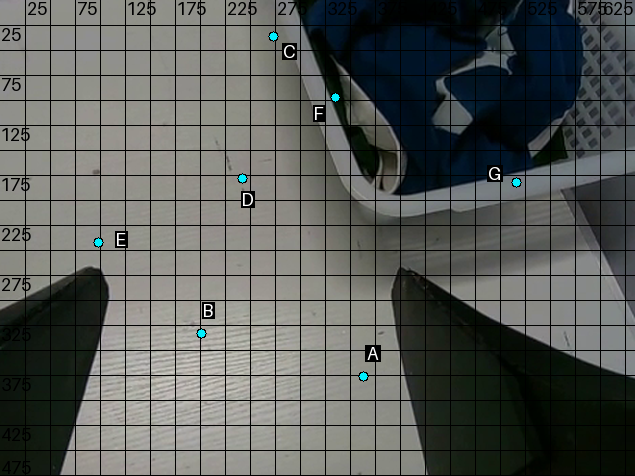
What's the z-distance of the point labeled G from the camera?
339 mm
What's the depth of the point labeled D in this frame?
447 mm
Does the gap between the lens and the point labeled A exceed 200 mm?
yes
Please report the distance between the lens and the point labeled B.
391 mm
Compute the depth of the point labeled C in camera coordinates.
517 mm
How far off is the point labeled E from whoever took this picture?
410 mm
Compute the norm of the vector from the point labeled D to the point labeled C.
165 mm
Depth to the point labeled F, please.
369 mm
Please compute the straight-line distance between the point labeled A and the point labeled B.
122 mm
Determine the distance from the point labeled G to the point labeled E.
307 mm
